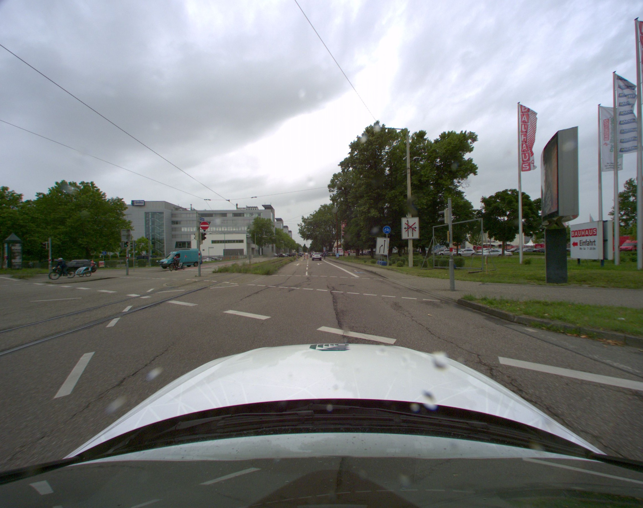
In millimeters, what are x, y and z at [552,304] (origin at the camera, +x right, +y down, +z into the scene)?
(5305, 1207, 5625)

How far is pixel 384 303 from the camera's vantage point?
6.89m

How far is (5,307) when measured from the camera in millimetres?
7090

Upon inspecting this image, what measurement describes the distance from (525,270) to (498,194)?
22122 mm

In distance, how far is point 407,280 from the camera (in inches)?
462

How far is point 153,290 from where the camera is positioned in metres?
9.81

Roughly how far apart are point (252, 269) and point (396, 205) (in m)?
23.5

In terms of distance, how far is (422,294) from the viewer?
818 cm

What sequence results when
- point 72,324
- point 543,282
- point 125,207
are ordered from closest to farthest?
point 72,324 → point 543,282 → point 125,207

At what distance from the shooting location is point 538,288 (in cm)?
847

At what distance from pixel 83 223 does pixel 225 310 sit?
53.2 meters

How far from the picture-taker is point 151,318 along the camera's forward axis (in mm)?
5567

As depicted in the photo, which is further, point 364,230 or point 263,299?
point 364,230

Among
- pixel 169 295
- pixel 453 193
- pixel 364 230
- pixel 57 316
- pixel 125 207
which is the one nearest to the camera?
pixel 57 316

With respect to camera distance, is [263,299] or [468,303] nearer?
[468,303]

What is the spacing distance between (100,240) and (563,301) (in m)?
60.3

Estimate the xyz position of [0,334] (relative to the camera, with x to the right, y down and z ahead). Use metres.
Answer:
(-6.32, 1.56, 4.67)

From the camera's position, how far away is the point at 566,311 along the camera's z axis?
4.96 metres

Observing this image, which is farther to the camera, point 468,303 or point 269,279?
point 269,279

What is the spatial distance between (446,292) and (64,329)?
10226 mm

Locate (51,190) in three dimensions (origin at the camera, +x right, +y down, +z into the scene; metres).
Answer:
(-48.03, -10.80, 42.13)

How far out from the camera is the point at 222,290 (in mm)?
9652

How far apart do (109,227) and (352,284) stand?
5495 centimetres
